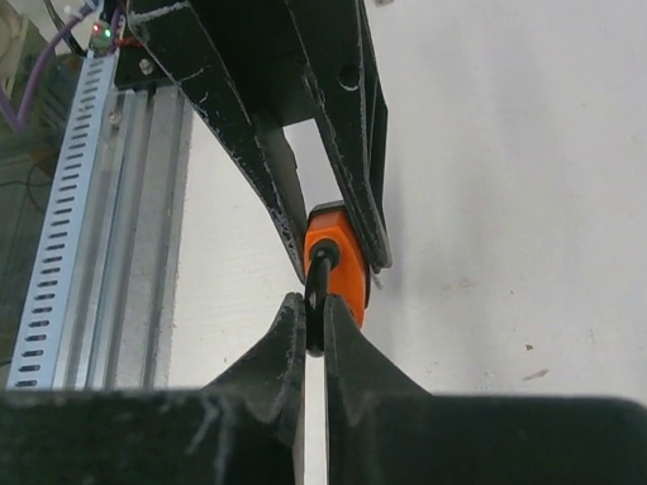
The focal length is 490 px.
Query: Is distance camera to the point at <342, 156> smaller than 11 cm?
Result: no
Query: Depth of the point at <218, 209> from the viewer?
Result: 37.8 cm
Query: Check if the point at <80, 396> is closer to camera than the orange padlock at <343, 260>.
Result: yes
